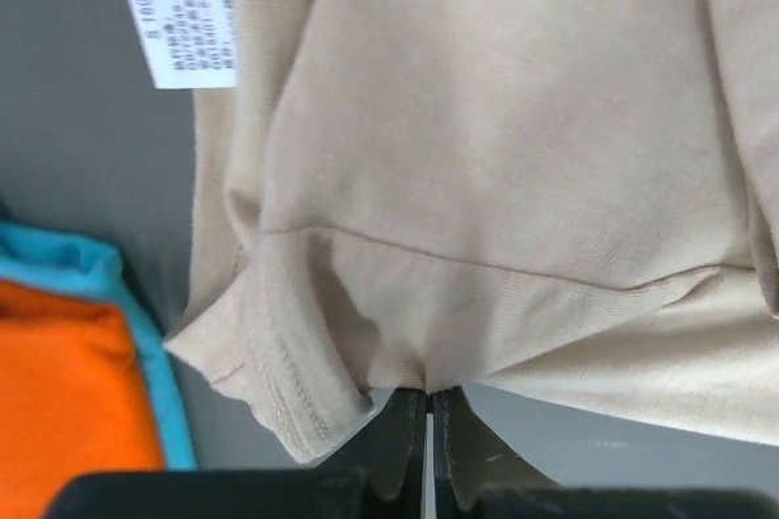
Question: Between the fabric at (526, 197) and the image centre, which has the larger pixel x-coordinate, the object or the centre?
Answer: The object

Question: If you covered the half of the photo that does show the part of the fabric at (526, 197), which half would stay visible, right or left?
Answer: Left

